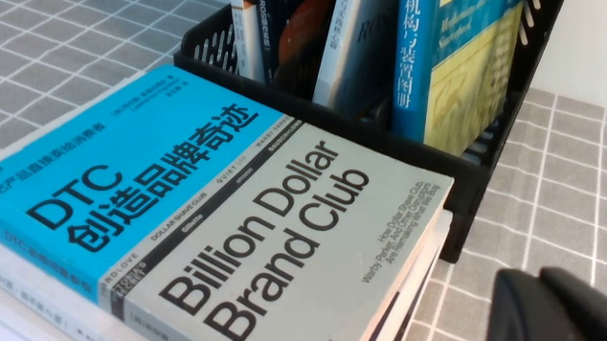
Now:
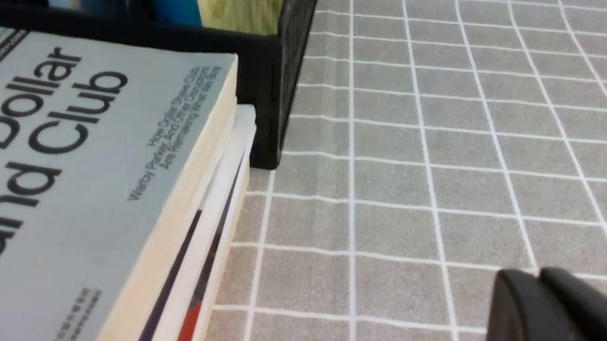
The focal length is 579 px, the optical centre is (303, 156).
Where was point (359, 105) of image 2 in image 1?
[539, 223]
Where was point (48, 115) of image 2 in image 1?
[313, 197]
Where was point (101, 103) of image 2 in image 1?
[349, 196]
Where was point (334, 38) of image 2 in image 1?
[528, 151]
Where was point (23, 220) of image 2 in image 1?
[294, 276]
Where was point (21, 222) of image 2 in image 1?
[292, 277]
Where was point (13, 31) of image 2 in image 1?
[293, 119]
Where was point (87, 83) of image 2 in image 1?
[340, 177]
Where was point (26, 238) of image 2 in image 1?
[295, 291]
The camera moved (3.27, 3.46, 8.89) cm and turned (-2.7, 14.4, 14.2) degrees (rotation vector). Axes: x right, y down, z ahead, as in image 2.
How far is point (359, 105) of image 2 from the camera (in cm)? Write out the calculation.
In image 1: (539, 223)
Lens distortion: small
Corrected for the turn = (539, 223) rotated by (2.7, -14.4, -14.2) degrees = (388, 154)
Disparity in y = 154 - 105 = 49 px
Pixels from centre = 154 - 156 = -2 px
Depth = (focal length * move down - pixels from centre * move ahead) / disparity = (579 * 3.46 - (-2) * 8.89) / 49 = (2003.34 - (-17.78)) / 49 = 2021.12 / 49 = 41.2 cm
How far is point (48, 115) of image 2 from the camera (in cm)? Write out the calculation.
In image 1: (313, 197)
Lens distortion: small
Corrected for the turn = (313, 197) rotated by (2.7, -14.4, -14.2) degrees = (173, 185)
Disparity in x = 173 - 48 = 125 px
Pixels from centre = 173 - 303 = -130 px
Depth = (focal length * move right - pixels from centre * move ahead) / disparity = (579 * 3.27 - (-130) * 8.89) / 125 = (1893.33 - (-1155.7)) / 125 = 3049.03 / 125 = 24.4 cm
